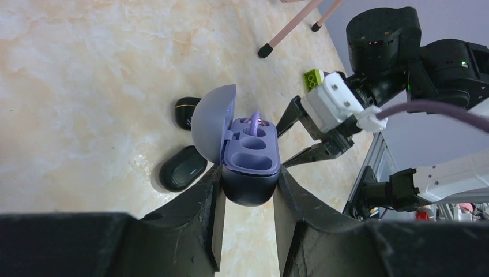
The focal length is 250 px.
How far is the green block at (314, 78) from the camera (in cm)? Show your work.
Physical span ~ 4.0 cm
Edge pixels: (305, 83), (321, 75)
Span in the image = sqrt((321 - 305)**2 + (83 - 75)**2) = 18 px
Depth = focal length * physical span / span in the image = 250 * 4.0 / 18 = 55.6 cm
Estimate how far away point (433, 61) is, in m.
0.280
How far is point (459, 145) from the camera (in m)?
0.757
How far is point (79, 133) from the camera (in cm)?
24.4
